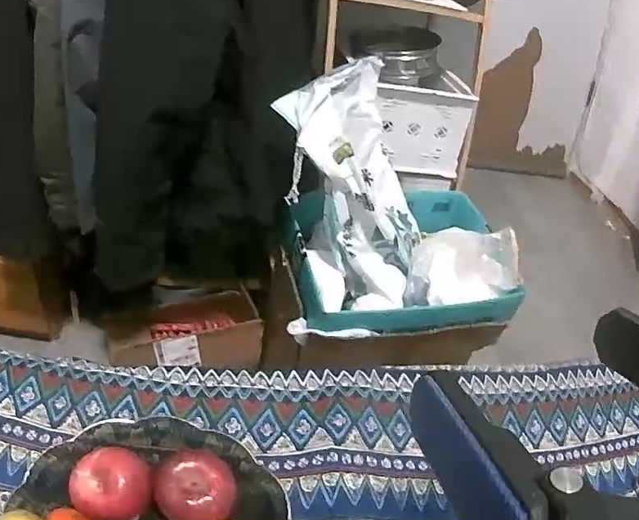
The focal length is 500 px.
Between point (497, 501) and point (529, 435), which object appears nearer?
point (497, 501)

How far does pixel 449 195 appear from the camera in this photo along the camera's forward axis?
0.91m

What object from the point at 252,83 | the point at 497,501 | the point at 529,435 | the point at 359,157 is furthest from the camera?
the point at 359,157

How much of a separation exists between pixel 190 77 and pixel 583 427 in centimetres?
64.5

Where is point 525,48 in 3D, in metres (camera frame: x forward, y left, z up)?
(1.618, -0.792, 0.736)

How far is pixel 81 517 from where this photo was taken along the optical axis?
1.130ft

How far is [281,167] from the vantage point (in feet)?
2.25

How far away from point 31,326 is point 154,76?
2.042 feet

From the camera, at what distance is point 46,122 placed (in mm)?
548

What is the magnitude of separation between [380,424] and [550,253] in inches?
48.75

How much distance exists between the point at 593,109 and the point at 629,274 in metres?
0.70

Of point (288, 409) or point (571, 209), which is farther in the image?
point (571, 209)

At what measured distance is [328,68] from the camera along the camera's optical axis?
0.80 metres

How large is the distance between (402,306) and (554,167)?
1566 mm

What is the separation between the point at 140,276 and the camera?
0.67m

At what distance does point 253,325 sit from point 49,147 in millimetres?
457

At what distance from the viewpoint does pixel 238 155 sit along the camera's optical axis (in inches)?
27.20

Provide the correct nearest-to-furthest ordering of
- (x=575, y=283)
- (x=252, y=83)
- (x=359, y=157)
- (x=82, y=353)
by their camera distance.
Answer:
(x=252, y=83), (x=359, y=157), (x=82, y=353), (x=575, y=283)

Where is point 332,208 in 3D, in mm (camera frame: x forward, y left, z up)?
(693, -18, 71)

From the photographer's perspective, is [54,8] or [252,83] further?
[252,83]

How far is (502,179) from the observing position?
186.0cm

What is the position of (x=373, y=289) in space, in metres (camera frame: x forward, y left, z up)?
(0.731, -0.080, -0.042)

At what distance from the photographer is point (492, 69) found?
1661 millimetres
